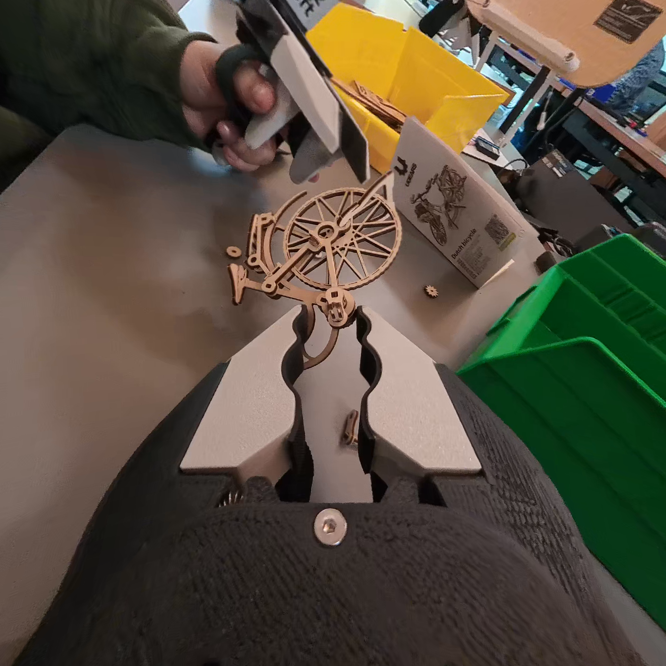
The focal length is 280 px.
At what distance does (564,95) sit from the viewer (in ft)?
5.63

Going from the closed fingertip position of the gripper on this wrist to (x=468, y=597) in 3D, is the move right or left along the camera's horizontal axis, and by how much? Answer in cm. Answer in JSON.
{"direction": "right", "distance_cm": 2.1}

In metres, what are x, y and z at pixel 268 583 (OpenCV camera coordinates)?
(-0.010, 0.039, 0.044)

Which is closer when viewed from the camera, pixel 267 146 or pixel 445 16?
pixel 267 146

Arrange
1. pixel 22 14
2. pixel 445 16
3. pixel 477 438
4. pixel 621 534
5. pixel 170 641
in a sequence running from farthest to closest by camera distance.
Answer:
pixel 445 16
pixel 22 14
pixel 621 534
pixel 477 438
pixel 170 641

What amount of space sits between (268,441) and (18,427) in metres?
0.13

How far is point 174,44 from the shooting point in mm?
210

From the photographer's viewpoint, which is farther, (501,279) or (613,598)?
(501,279)

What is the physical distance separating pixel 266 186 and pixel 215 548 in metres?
0.29

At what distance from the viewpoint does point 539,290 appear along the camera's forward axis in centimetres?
24.3

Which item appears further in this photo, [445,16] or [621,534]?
[445,16]

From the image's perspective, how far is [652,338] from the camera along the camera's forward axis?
257mm

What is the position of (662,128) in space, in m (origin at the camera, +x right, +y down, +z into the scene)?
(2.262, -1.405, 1.917)

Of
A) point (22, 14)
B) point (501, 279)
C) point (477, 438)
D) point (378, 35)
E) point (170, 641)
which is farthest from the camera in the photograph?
point (378, 35)

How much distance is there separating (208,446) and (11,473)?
11.2cm

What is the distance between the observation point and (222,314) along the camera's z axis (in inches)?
7.20

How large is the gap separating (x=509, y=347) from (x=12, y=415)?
26.6 centimetres

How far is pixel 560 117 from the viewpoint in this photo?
1.55 m

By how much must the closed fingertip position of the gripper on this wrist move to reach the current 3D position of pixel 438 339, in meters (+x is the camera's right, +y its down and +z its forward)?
(0.092, 0.019, 0.089)

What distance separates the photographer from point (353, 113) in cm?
33.3

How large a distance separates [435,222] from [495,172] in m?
0.42

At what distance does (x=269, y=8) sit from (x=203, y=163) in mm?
147

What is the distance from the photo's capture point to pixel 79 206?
0.616ft

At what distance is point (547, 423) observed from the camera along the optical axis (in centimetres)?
15.9

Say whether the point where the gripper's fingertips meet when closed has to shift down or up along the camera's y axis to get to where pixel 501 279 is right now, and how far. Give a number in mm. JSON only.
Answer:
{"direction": "up", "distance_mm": 51}

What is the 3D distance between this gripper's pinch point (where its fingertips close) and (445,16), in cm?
92.7

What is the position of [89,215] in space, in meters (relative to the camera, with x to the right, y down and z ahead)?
(-0.163, -0.078, 0.187)
